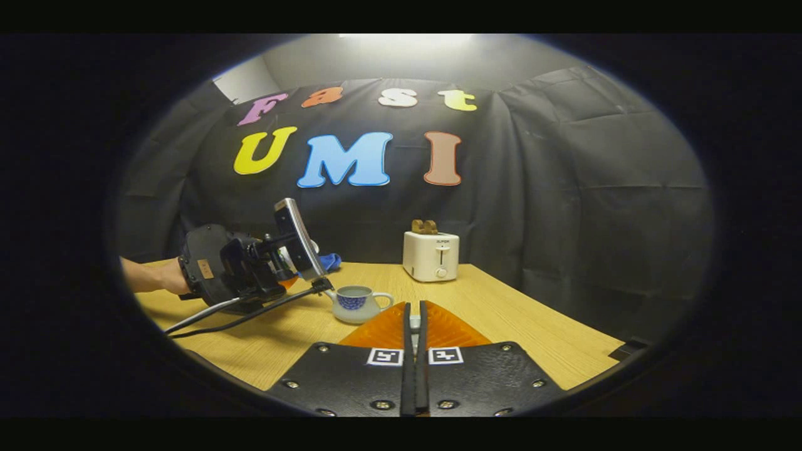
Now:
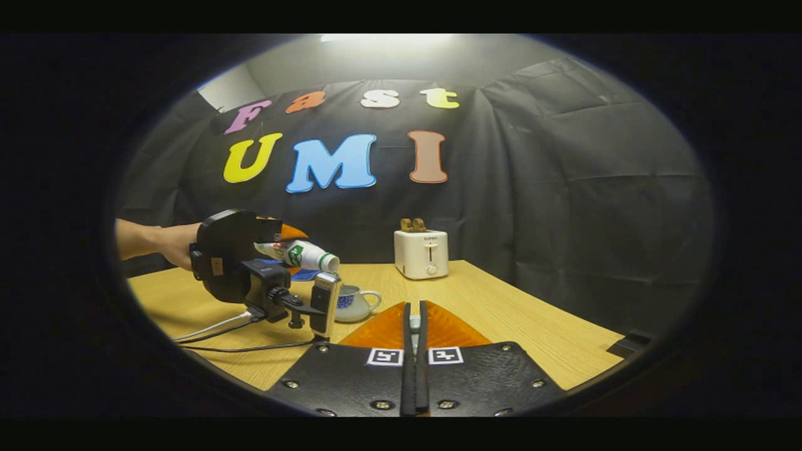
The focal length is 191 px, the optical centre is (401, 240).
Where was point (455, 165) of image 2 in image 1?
[469, 168]
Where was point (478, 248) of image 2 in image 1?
[486, 253]
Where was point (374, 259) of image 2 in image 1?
[381, 258]
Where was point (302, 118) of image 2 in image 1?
[318, 112]
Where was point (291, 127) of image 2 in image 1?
[306, 121]
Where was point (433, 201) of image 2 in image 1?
[445, 203]
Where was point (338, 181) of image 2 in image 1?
[351, 179]
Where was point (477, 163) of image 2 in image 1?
[491, 167]
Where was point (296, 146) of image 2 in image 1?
[310, 141]
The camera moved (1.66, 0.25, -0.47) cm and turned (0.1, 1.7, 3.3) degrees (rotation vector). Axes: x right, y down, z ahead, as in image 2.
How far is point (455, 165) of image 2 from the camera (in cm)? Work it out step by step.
Match in image 1: (469, 168)
Lens distortion: too large to triangulate
Depth by eye ≈ 70.1 cm
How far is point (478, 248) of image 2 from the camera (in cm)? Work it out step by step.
Match in image 1: (486, 253)
Lens distortion: small
Corrected for the turn = (486, 253) rotated by (-0.1, -1.7, -3.3) degrees = (480, 248)
Parallax in x = 480 - 478 = 2 px, too small to triangulate
Depth by eye ≈ 73.8 cm
